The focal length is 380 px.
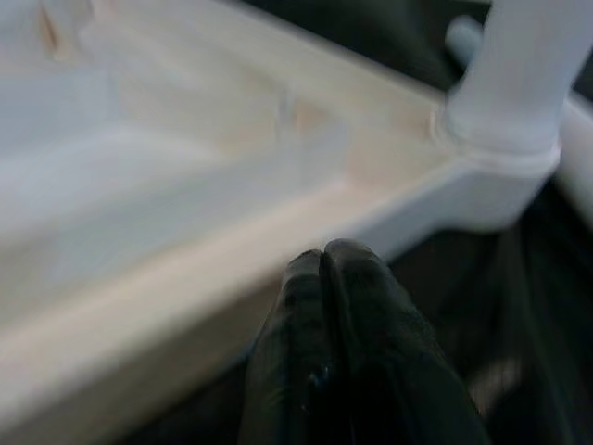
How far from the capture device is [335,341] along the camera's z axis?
6.1 centimetres

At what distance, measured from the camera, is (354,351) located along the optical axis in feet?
0.195

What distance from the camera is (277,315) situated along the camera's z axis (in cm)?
7.0

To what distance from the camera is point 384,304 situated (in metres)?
0.065

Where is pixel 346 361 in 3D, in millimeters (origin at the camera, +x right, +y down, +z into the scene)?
(8, 23, 59)

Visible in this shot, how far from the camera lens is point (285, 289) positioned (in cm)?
7.7

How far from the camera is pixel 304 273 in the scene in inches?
3.12

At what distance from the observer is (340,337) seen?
6.2 centimetres

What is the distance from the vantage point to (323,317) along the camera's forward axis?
65 mm

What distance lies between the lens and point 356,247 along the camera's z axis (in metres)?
0.085
